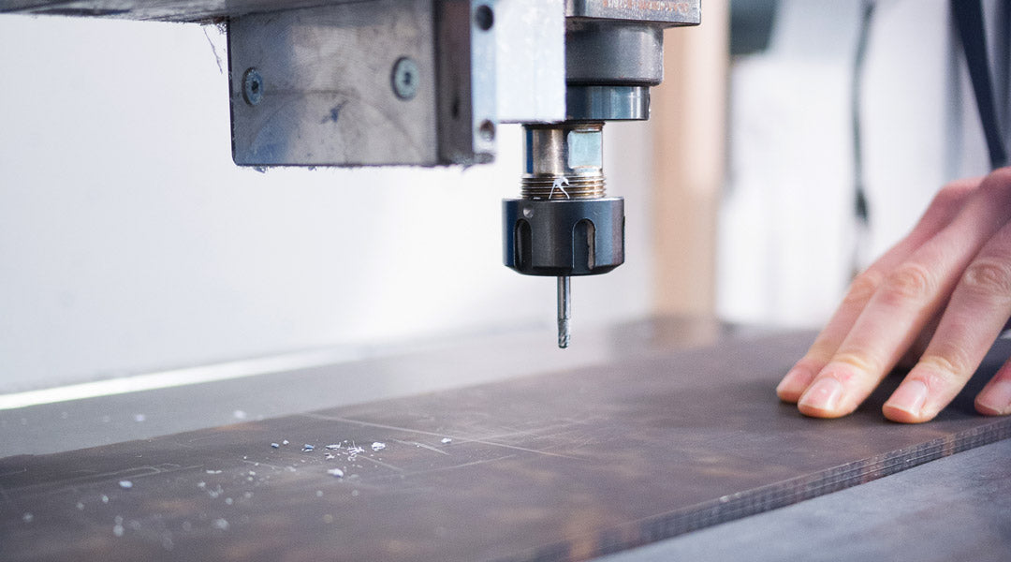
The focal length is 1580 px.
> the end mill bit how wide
The estimated width of the end mill bit is 0.4 cm.
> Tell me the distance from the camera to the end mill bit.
From where the picture was taken, the end mill bit is about 48.5 cm away.
